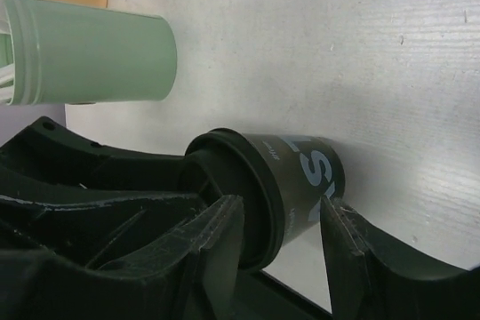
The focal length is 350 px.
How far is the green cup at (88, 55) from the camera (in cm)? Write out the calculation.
True span ≈ 9.6 cm
Opposite edges: (88, 7), (88, 102)
Span in pixels = 102 - 7 = 95 px
Distance from the camera = focal length * true span / span in pixels = 350 * 9.6 / 95 = 35.4 cm
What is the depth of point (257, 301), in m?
0.359
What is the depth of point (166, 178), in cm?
24.5
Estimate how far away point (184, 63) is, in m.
0.398
